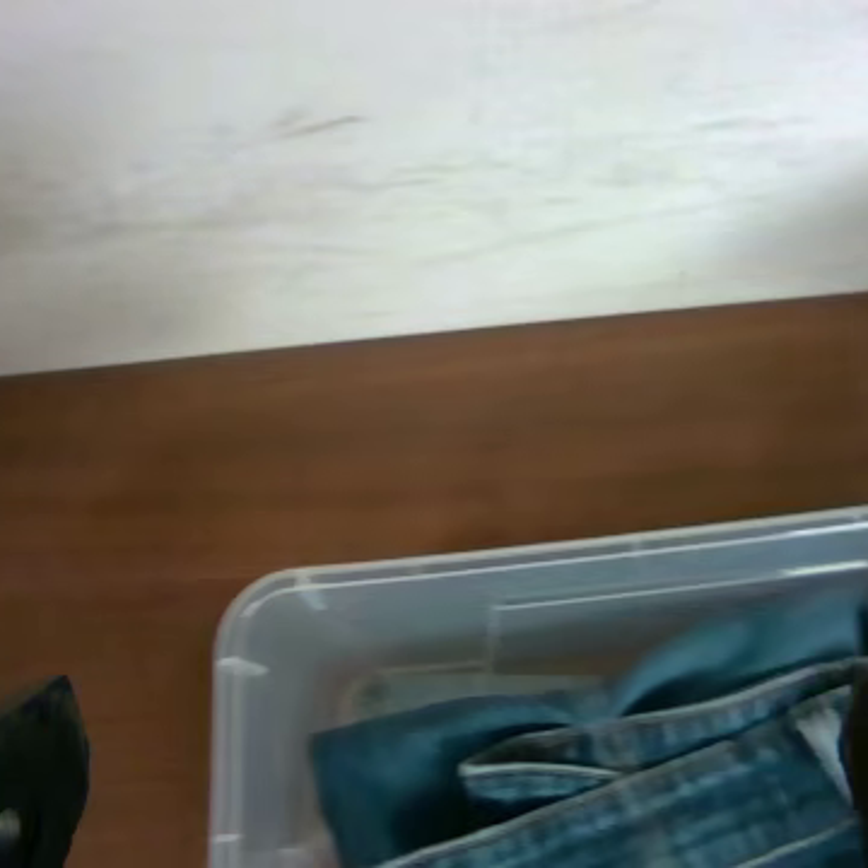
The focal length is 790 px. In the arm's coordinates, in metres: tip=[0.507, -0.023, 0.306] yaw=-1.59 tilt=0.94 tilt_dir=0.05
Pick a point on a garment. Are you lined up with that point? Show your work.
Garment: pixel (401, 804)
Where the gripper would land if it went straight down: (512, 796)
Offset right in the picture ≈ -0.040 m
Offset up in the picture ≈ -0.002 m
Picture right, in the arm's axes = (cos(yaw), sin(yaw)) = (cos(-1.59), sin(-1.59)) = (-0.019, -1.000)
Picture up, in the arm's axes = (-sin(yaw), cos(yaw)) = (1.000, -0.019)
Move = offset right × picture right + offset up × picture up = -0.040 × (-0.019, -1.000) + (-0.002) × (1.000, -0.019) = (-0.001, 0.040) m
Target = tip + move = (0.507, -0.023) + (-0.001, 0.040) = (0.506, 0.017) m
Distance to move = √((-0.001)² + 0.040²) = 0.040 m
Lined up (within 0.02 m)? 0.040 ≥ 0.02, so no
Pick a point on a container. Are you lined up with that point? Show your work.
Container: pixel (358, 640)
Where the gripper would land if it went straight down: (512, 796)
Offset right in the picture ≈ -0.065 m
Offset up in the picture ≈ 0.062 m
Picture right, in the arm's axes = (cos(yaw), sin(yaw)) = (cos(-1.59), sin(-1.59)) = (-0.019, -1.000)
Picture up, in the arm's axes = (-sin(yaw), cos(yaw)) = (1.000, -0.019)
Move = offset right × picture right + offset up × picture up = -0.065 × (-0.019, -1.000) + 0.062 × (1.000, -0.019) = (0.063, 0.064) m
Target = tip + move = (0.507, -0.023) + (0.063, 0.064) = (0.570, 0.041) m
Distance to move = √(0.063² + 0.064²) = 0.090 m
Lined up (within 0.02 m)? 0.090 ≥ 0.02, so no
